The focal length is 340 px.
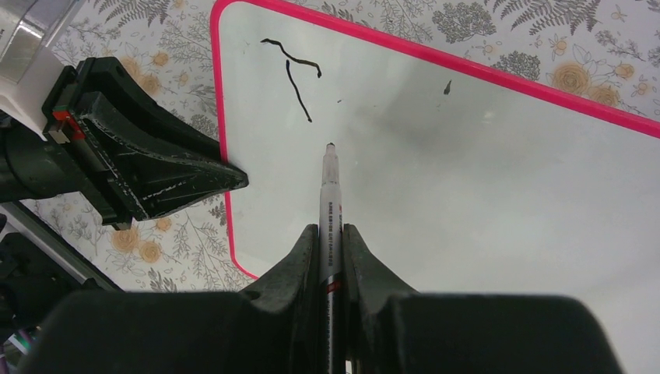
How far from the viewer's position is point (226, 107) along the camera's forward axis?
23.7 centimetres

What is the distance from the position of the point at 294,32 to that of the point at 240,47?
0.039m

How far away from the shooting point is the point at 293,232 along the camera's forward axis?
0.987 ft

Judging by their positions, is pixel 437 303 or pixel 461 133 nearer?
pixel 437 303

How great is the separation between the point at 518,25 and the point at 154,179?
1.393 ft

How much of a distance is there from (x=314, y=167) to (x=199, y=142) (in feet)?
0.318

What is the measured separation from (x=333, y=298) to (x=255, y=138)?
17.0 centimetres

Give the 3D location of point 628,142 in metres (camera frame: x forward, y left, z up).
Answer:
(0.159, -0.141, 0.023)

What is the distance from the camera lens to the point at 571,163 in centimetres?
17.5

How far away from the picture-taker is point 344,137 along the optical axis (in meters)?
0.215

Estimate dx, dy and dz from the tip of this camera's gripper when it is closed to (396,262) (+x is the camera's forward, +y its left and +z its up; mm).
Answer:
(124, -52, -39)

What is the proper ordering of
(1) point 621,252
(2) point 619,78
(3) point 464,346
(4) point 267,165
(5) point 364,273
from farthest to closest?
1. (2) point 619,78
2. (4) point 267,165
3. (1) point 621,252
4. (5) point 364,273
5. (3) point 464,346

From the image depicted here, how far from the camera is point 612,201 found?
18.0 centimetres

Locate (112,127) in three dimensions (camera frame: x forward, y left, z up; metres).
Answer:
(0.199, 0.132, 0.038)

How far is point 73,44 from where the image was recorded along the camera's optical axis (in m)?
0.468

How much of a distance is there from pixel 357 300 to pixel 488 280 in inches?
8.46

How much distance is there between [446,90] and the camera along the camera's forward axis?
0.576 ft

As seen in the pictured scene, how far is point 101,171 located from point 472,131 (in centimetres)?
23.1

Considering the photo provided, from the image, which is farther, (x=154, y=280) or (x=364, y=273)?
(x=154, y=280)

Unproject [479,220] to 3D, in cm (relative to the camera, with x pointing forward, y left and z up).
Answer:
(22.0, -9.6, -2.0)

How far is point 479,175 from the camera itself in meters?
0.199

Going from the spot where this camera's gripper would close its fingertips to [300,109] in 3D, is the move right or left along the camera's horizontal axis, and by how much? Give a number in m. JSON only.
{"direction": "left", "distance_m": 0.020}

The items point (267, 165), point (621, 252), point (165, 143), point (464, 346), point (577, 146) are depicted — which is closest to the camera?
point (464, 346)

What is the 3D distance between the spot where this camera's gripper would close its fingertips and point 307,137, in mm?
96

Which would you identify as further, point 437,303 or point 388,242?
point 388,242

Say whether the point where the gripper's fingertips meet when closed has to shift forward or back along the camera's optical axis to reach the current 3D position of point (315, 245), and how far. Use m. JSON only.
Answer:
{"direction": "back", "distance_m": 0.032}

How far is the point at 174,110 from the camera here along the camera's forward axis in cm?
44.0
